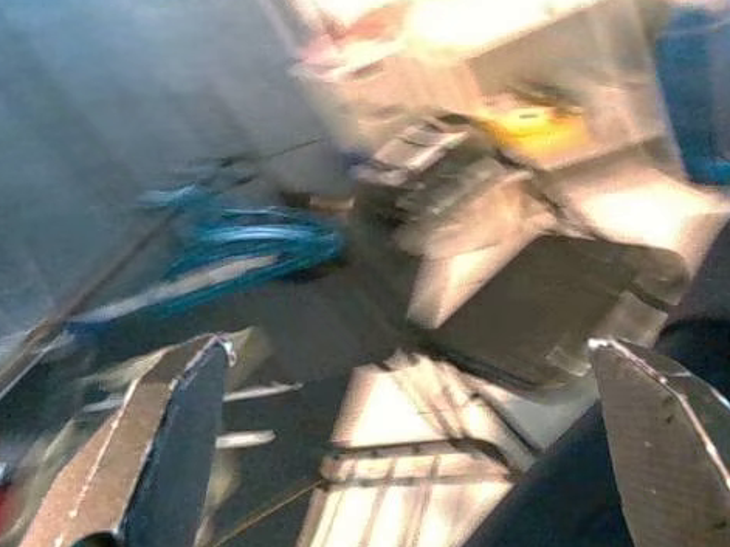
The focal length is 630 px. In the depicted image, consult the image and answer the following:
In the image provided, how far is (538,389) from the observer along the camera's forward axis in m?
0.91

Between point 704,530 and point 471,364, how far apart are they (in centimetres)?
93.2

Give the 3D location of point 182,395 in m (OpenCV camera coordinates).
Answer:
(-0.025, 0.017, 0.086)

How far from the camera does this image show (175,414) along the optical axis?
82 millimetres

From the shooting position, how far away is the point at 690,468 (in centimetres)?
8.0

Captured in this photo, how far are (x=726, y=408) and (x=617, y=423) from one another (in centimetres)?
2.3

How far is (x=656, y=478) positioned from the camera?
90mm

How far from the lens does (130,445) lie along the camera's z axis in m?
0.08

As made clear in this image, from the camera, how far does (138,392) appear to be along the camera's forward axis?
0.279ft

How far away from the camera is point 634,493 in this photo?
0.10 meters

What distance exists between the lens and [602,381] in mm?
107

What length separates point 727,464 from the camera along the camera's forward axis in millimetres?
74

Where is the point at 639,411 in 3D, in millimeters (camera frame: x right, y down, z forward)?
(41, 21, 95)

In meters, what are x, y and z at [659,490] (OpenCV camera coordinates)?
(0.041, 0.030, 0.089)
